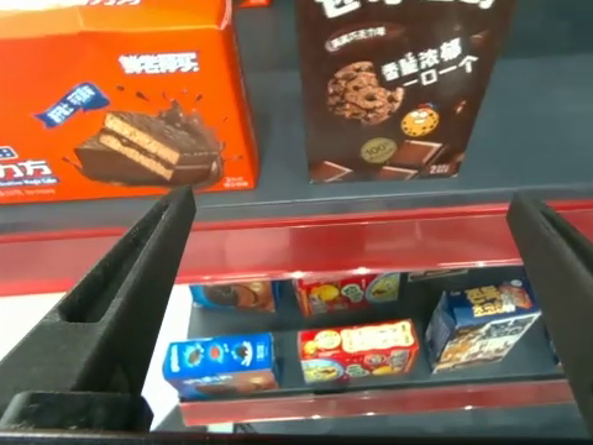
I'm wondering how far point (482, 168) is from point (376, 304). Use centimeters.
39.4cm
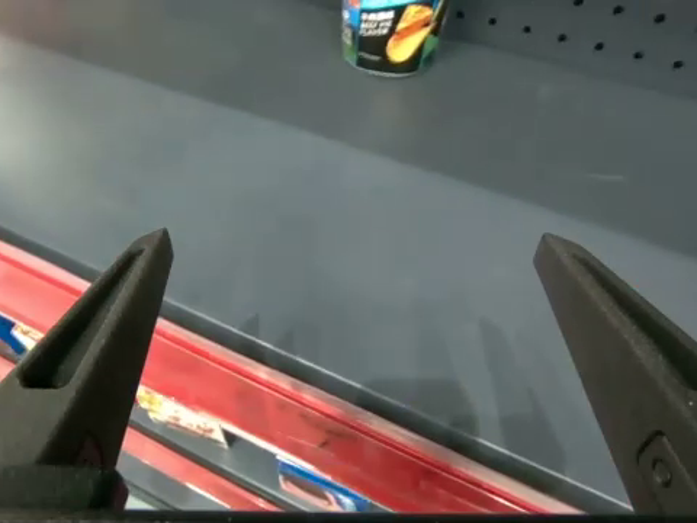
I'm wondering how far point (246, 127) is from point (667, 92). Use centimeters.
32.2cm
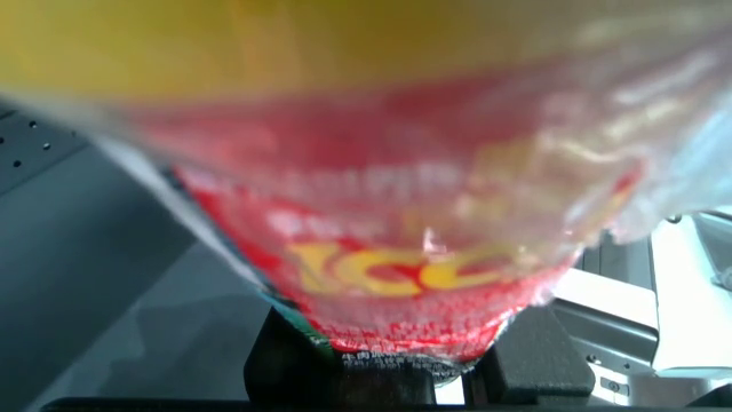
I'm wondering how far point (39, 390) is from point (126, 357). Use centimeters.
3.8cm
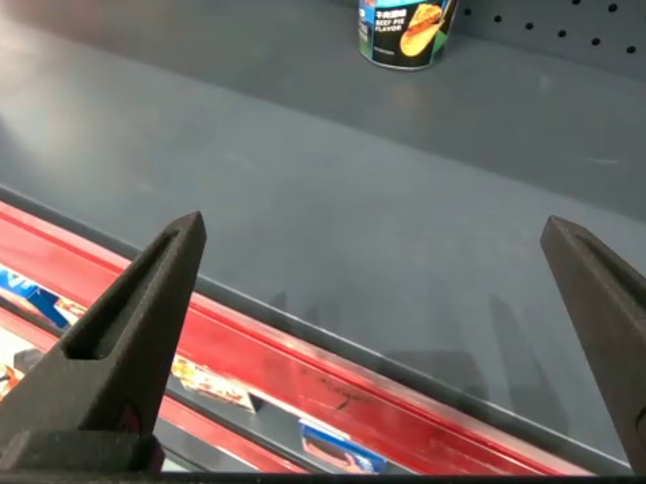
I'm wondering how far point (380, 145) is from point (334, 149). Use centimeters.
3.4cm
